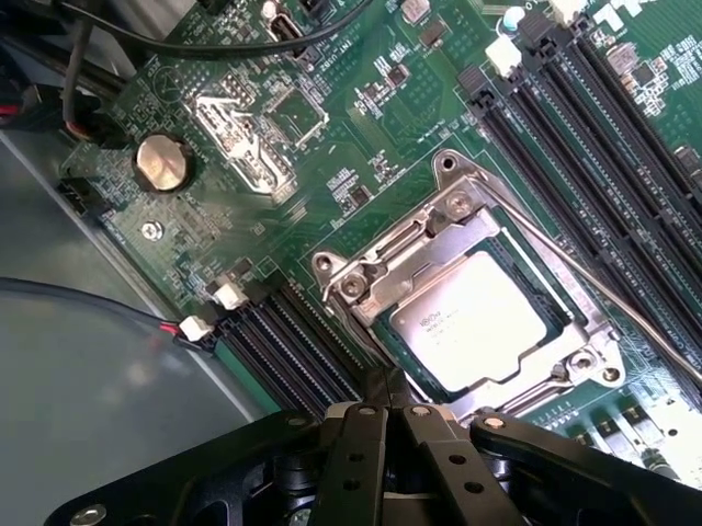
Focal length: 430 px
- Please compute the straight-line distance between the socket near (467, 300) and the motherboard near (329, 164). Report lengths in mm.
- About 68 mm.
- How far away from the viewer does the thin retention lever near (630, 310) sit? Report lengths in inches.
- About 5.7 in.
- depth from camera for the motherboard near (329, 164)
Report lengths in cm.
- About 15.3 cm.
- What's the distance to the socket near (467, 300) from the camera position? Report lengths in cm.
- About 14.8 cm.
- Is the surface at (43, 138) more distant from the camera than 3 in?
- Yes.
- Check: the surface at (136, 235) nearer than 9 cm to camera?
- No.
